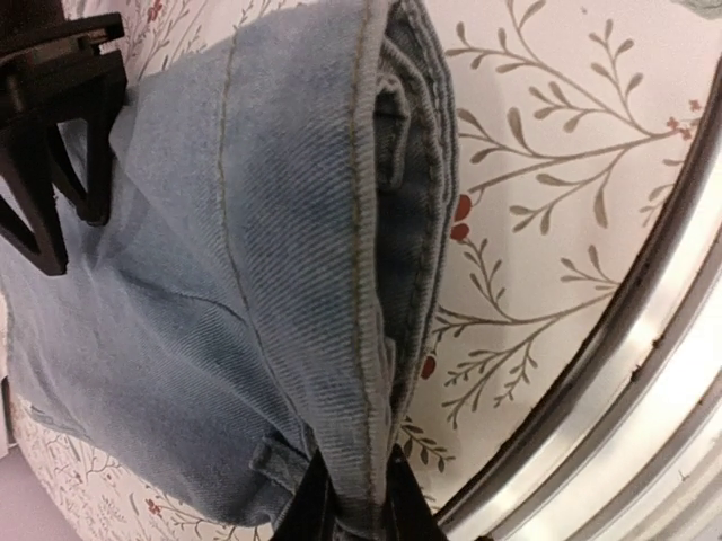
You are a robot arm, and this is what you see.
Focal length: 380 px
Input: What's the depth of the metal rail at (632, 395) in this frame?
(1) 5.0cm
(2) 9.5cm
Output: (2)
Input: The jeans at (260, 259) — depth?
(1) 7.9cm
(2) 4.1cm
(3) 2.1cm
Output: (1)
Input: Depth reading at point (381, 397)?
(1) 4.1cm
(2) 7.2cm
Output: (2)
Input: How much further away from here is point (61, 387) than point (228, 404)?
(1) 5.4cm
(2) 8.0cm
Output: (1)
Input: Let me check the distance from point (538, 255) to the metal rail at (632, 395).
(1) 10.8cm
(2) 5.6cm
Output: (2)
Input: How do point (50, 373) and point (182, 53) compare, which is closer to the camera?
(1) point (50, 373)
(2) point (182, 53)
Output: (2)
Input: Tell me which of point (538, 255) and point (342, 165) sits nearer to the lens.
(1) point (538, 255)
(2) point (342, 165)
Output: (2)
